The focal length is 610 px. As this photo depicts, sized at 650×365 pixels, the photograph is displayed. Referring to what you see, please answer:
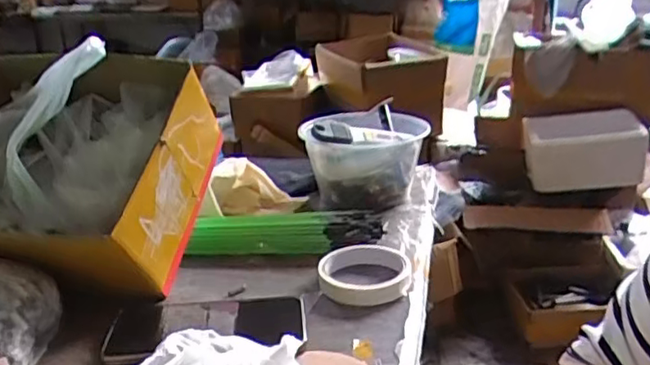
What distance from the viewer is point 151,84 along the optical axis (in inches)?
23.86

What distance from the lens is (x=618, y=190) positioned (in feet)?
5.466

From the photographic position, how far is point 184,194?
0.577 metres

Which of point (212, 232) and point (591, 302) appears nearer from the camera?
point (212, 232)

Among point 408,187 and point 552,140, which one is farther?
point 552,140

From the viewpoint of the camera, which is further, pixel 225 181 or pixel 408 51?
pixel 408 51

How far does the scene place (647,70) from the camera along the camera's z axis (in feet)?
5.336

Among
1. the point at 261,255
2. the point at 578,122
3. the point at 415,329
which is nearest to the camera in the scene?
the point at 415,329

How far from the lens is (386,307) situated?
1.769ft

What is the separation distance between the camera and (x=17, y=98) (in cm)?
59.5

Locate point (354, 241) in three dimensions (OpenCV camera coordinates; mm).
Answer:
(31, 61, 626)

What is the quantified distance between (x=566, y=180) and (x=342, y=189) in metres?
1.106

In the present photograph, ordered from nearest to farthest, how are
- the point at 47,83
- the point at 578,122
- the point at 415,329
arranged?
the point at 415,329, the point at 47,83, the point at 578,122

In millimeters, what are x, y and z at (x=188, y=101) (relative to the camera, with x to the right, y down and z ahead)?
(-145, -86, 644)

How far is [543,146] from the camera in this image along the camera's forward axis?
5.349 feet

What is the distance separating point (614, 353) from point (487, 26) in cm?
199.9

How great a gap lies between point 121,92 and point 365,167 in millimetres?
279

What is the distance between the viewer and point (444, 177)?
1.717m

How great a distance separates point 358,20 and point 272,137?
0.442 m

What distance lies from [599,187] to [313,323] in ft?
4.426

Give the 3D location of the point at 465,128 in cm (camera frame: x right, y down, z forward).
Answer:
(49.9, -19.0, 215.6)

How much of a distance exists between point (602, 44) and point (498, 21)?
2.139 feet

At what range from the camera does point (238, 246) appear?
0.639m
